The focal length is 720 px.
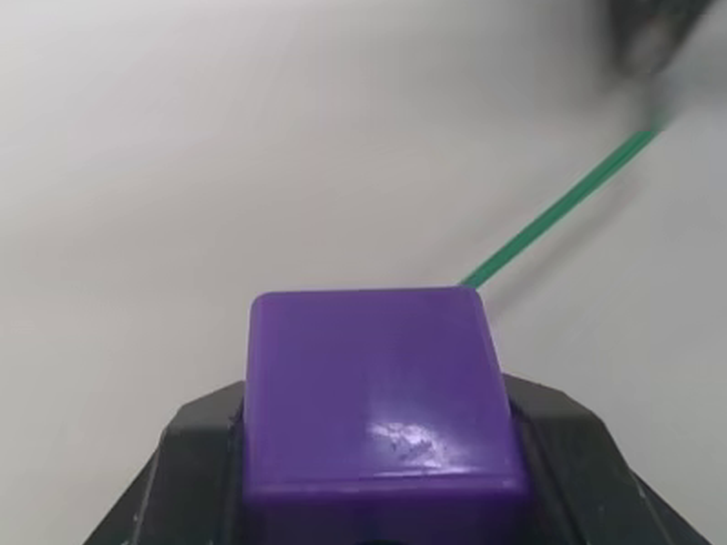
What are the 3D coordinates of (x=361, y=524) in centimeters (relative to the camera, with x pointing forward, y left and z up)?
(7.3, 0.0, -2.6)

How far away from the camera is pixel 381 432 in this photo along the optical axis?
0.243 feet

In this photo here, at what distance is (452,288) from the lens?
0.091m

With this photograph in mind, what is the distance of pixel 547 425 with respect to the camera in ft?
0.244

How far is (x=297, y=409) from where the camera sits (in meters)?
0.076

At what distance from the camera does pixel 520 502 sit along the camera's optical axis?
0.230ft

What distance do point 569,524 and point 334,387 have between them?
28 millimetres

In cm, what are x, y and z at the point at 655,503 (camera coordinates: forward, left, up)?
(6.5, -2.6, -2.1)

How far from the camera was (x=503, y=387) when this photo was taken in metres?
0.079

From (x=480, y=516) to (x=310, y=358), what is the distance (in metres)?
0.025

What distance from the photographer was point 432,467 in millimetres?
71

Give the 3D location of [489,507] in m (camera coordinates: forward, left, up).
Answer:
(0.071, -0.012, -0.023)

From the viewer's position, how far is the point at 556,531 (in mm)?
63

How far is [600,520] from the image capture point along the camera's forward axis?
6.2 cm
